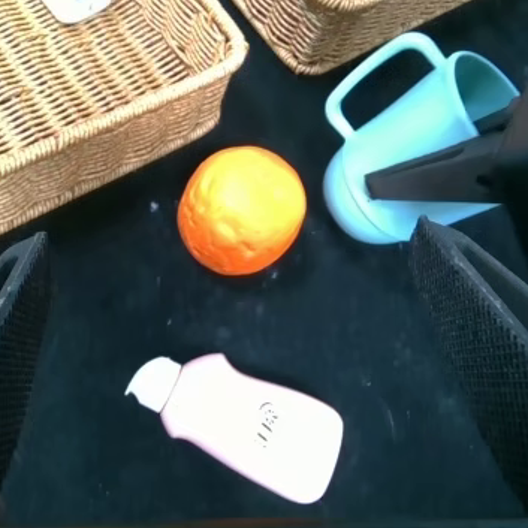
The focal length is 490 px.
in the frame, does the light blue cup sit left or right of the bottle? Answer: right
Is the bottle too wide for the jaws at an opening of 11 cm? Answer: No.
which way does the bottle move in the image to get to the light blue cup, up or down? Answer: up
